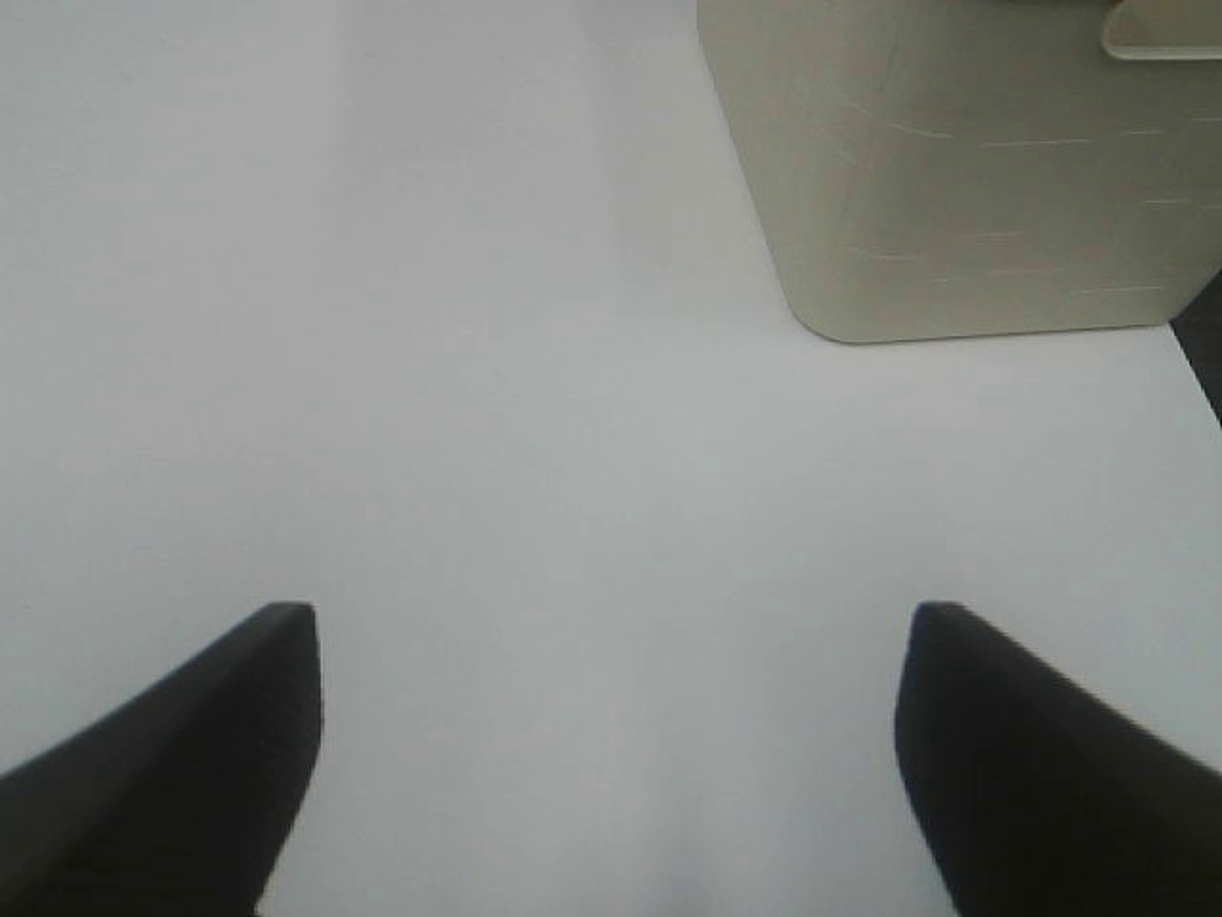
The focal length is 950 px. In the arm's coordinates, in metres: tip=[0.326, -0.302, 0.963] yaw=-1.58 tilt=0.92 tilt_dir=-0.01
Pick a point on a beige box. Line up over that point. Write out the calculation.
Beige box: pixel (953, 172)
Going straight down, the gripper lands at: (593, 888)
Error right in the picture: about 0.136 m
Error up in the picture: about 0.236 m
Picture right, in the arm's axes = (cos(yaw), sin(yaw)) = (cos(-1.58), sin(-1.58)) = (-0.009, -1.000)
Picture up, in the arm's axes = (-sin(yaw), cos(yaw)) = (1.000, -0.009)
Move = error right * picture right + error up * picture up = 0.136 * (-0.009, -1.000) + 0.236 * (1.000, -0.009) = (0.235, -0.138) m
New position = tip + move = (0.326, -0.302) + (0.235, -0.138) = (0.561, -0.440) m
Distance to move = sqrt(0.235^2 + (-0.138)^2) = 0.273 m
Lined up before the move (within 0.02 m)? 0.273 >= 0.02, so no
